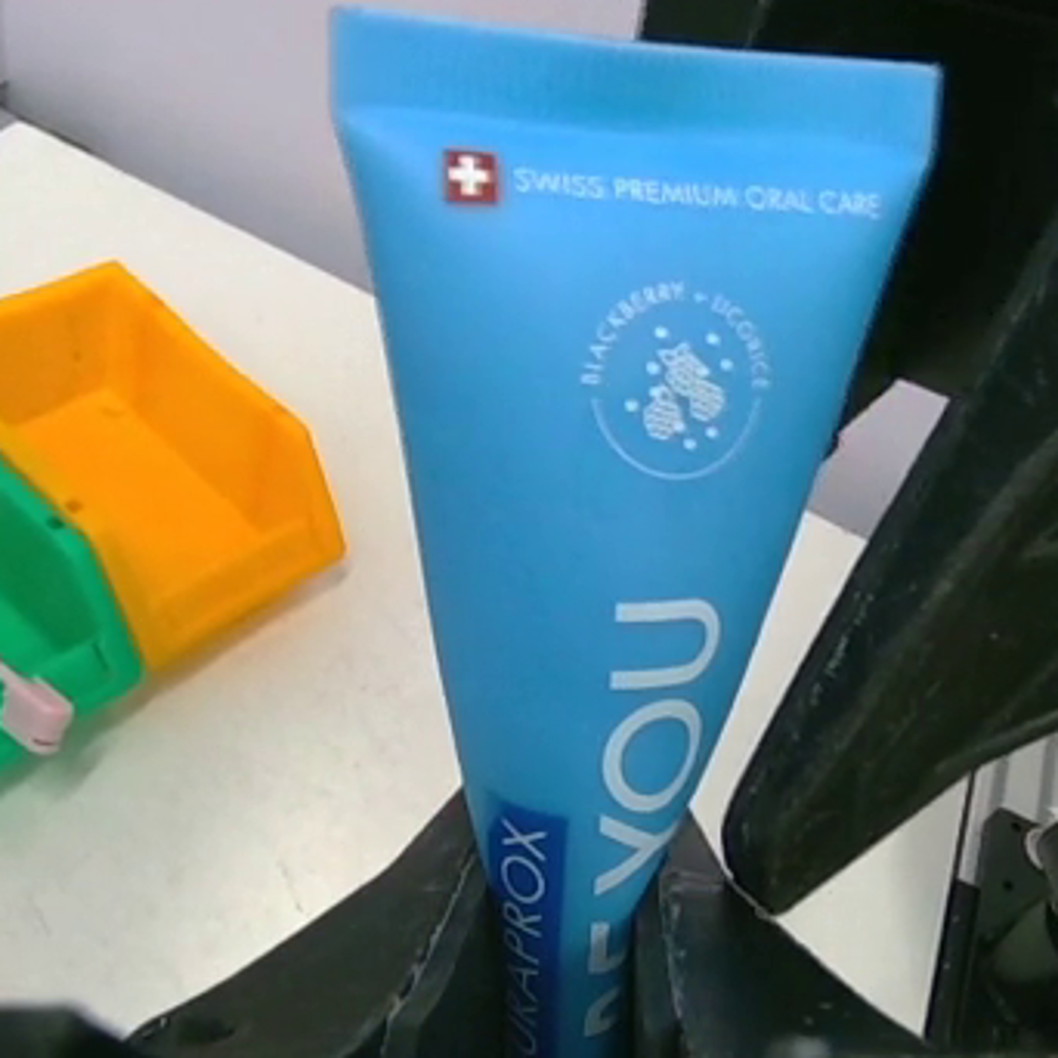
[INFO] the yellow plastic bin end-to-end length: 18.3 centimetres.
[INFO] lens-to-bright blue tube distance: 7.9 centimetres.
